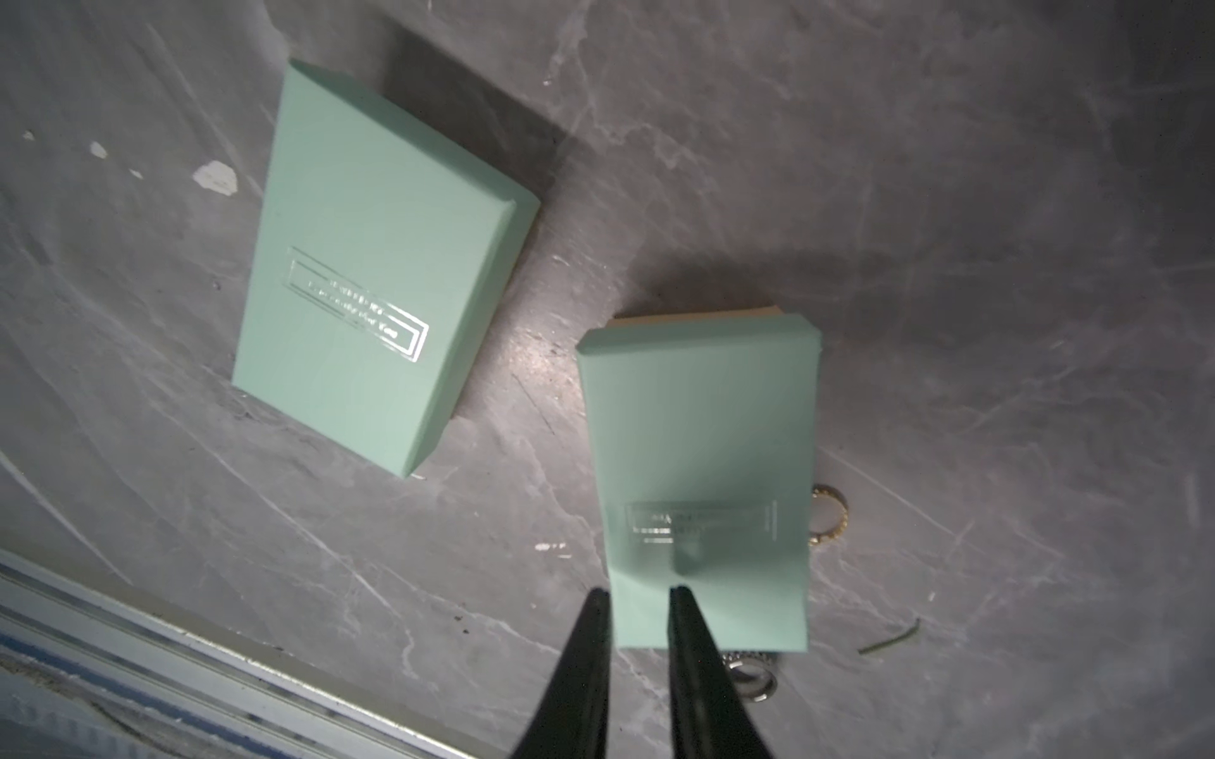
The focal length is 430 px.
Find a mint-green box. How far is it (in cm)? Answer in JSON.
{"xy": [394, 222], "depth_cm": 9.4}
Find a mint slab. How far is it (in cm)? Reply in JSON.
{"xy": [672, 536], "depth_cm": 9.9}
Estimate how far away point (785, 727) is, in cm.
18.1
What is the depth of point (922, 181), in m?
0.10
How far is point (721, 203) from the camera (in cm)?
11.2
